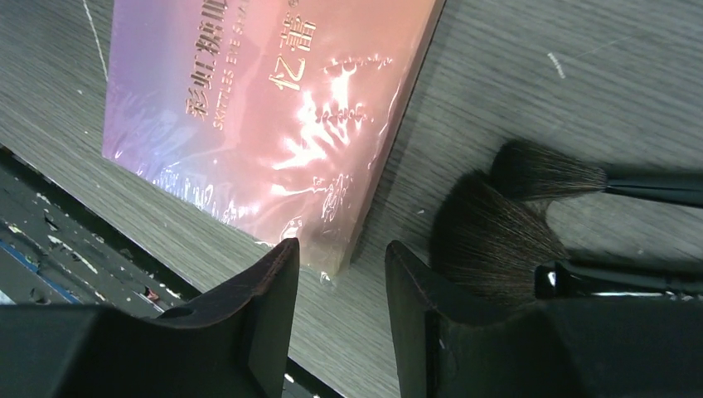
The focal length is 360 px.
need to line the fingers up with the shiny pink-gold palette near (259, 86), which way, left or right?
To line up with the shiny pink-gold palette, the gripper must shift left.
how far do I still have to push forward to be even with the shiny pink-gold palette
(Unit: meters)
Depth-wise, along the approach, the shiny pink-gold palette lies in front of the fingers by 0.051 m.
